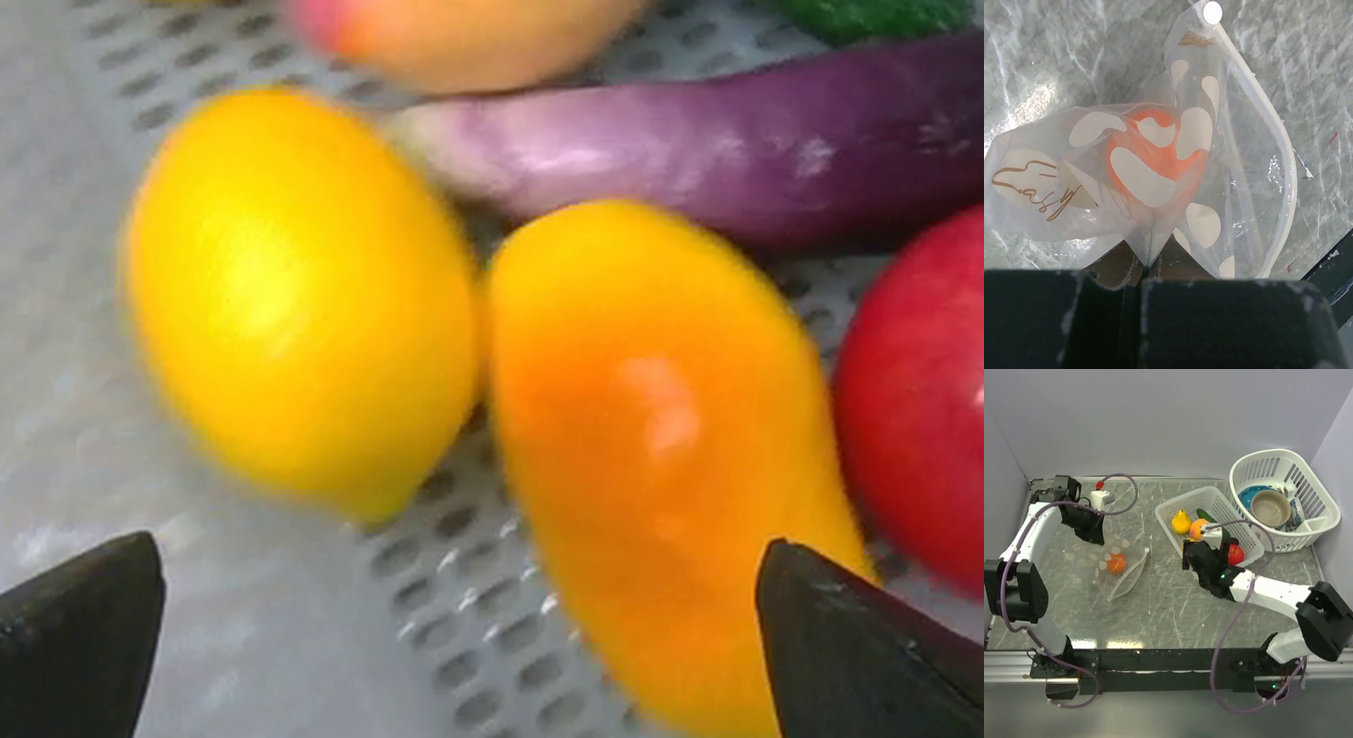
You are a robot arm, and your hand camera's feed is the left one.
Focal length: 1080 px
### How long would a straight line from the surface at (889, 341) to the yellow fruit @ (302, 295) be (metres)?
0.108 metres.

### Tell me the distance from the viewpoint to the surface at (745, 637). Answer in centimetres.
18.7 centimetres.

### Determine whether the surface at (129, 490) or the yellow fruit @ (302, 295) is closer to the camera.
The yellow fruit @ (302, 295).

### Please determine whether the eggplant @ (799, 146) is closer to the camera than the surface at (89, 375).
Yes.

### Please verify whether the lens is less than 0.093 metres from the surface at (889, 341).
No.

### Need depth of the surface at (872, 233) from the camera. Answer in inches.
8.7 inches.

